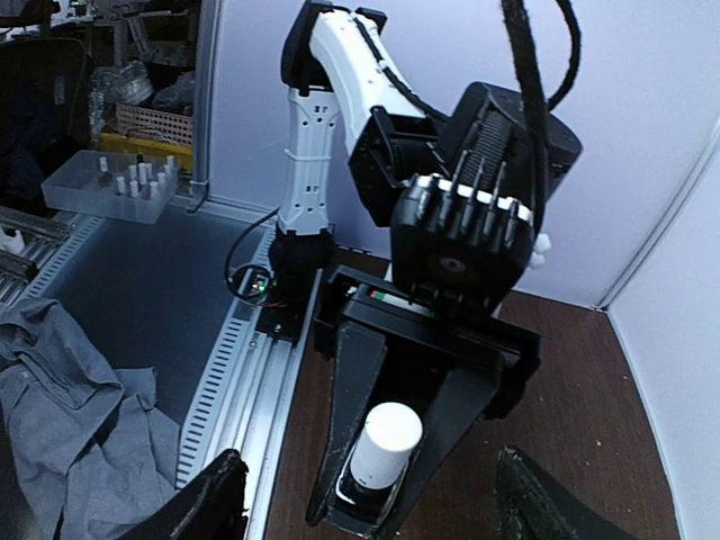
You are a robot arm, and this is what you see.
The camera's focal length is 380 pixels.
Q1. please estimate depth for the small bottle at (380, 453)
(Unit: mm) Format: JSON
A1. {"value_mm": 92}

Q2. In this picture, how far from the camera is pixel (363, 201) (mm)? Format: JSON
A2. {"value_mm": 270}

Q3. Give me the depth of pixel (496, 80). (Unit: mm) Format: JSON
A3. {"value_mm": 572}

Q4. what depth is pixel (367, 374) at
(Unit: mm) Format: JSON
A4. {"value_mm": 134}

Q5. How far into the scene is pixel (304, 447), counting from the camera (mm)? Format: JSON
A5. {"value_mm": 444}

